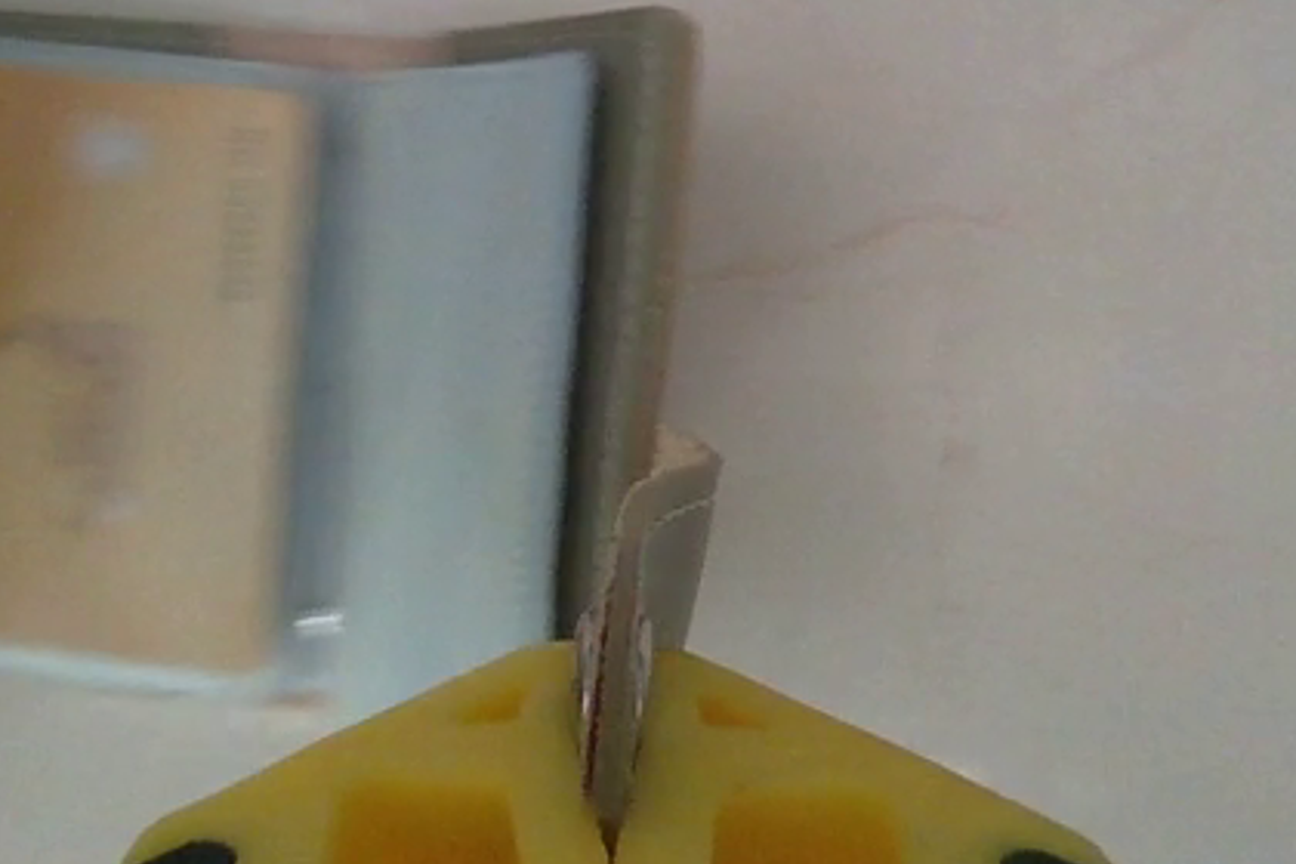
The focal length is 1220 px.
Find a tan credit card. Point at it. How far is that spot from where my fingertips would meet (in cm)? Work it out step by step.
Where the fingertips would meet: at (616, 714), depth ≈ 9.4 cm
Tan credit card: at (121, 242), depth ≈ 17.8 cm
Forward = object depth − fingertip depth = 17.8 − 9.4 = 8.4 cm
Right of the fingertips ≈ -7.2 cm
Down from the fingertips ≈ -3.9 cm
Total distance = √(forward² + right² + down²) = √(8.4² + (-7.2)² + (-3.9)²) = 11.7 cm
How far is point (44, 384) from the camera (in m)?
0.180
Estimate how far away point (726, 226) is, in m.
0.178
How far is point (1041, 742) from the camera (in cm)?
17.9
